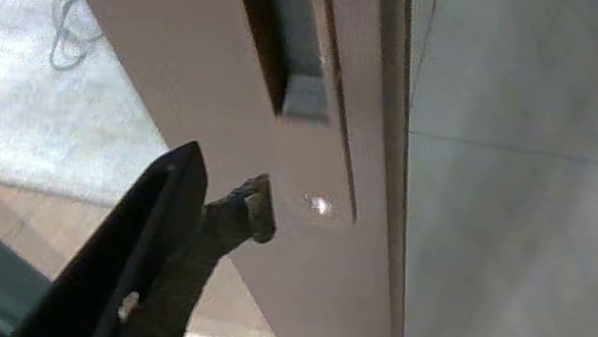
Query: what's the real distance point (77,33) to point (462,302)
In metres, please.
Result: Around 1.164 m.
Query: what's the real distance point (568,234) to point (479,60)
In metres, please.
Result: Around 0.460 m.
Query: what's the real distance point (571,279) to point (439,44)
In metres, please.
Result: Around 0.625 m.
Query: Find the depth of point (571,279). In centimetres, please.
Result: Around 119.6 cm.
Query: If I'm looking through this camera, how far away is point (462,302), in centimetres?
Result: Around 121.5 cm.
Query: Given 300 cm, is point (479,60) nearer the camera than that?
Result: Yes.
